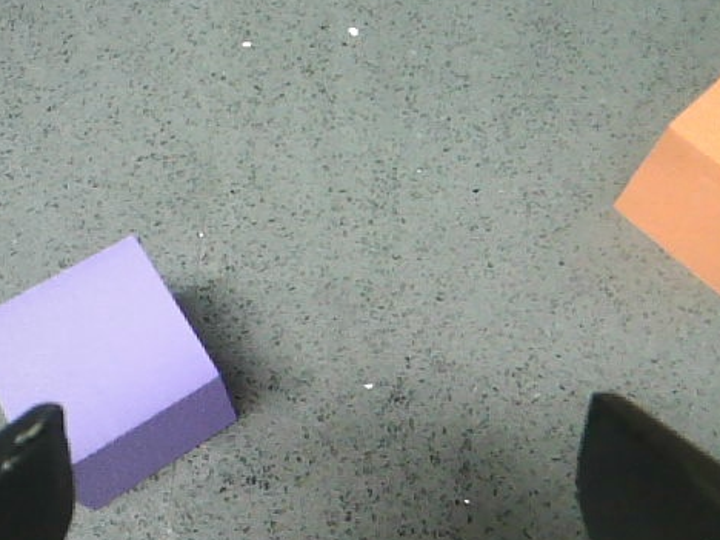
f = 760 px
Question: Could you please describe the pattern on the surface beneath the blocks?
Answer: Grey with dark speckles and a few white flecks.

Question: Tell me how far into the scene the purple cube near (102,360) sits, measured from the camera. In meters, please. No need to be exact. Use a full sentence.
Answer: The image puts the purple cube near (102,360) at a depth of 0.24 meters.

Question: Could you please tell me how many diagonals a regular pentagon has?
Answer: A regular pentagon has five diagonals.

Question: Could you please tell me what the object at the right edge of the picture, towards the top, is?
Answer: It is an orange block, only partly in view.

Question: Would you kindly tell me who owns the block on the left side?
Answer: The photo can't tell me that.

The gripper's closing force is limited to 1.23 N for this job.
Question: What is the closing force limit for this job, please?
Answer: 1.23 N.

